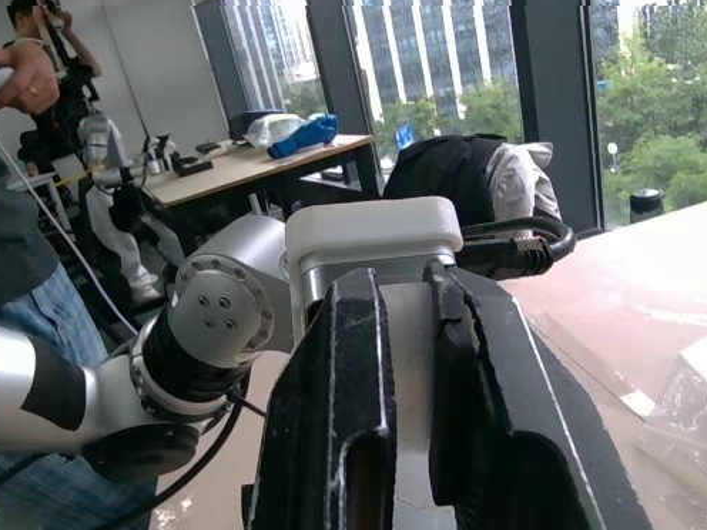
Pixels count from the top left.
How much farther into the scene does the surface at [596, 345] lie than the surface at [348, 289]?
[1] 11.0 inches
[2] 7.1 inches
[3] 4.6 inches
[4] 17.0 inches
[4] 17.0 inches
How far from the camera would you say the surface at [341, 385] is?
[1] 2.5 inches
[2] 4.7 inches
[1] 2.5 inches
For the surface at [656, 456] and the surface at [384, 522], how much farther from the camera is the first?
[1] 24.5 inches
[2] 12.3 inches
[2] 12.3 inches
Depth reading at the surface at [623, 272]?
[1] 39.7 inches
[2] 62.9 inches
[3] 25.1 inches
[3] 25.1 inches
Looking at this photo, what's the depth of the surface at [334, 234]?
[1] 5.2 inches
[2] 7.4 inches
[1] 5.2 inches
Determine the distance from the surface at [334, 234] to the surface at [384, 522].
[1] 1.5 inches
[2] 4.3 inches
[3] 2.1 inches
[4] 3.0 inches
[4] 3.0 inches
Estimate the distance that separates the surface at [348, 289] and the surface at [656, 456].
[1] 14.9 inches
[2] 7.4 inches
[1] 14.9 inches
